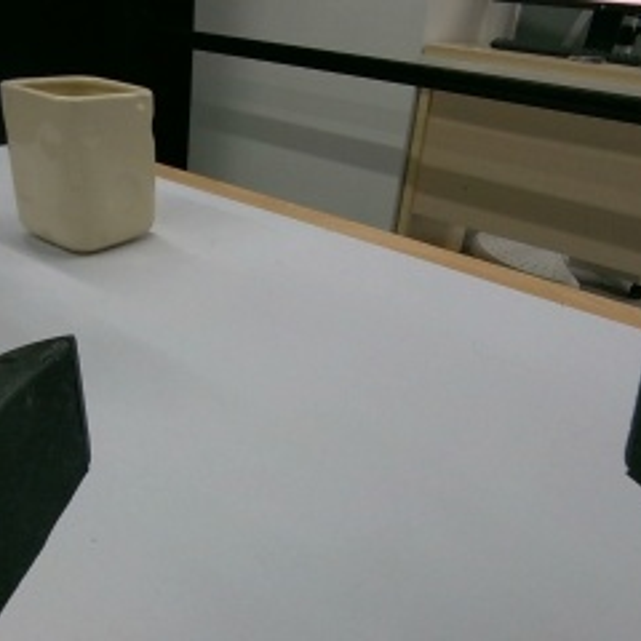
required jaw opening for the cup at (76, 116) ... 9.6 cm
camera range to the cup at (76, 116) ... 36.2 cm
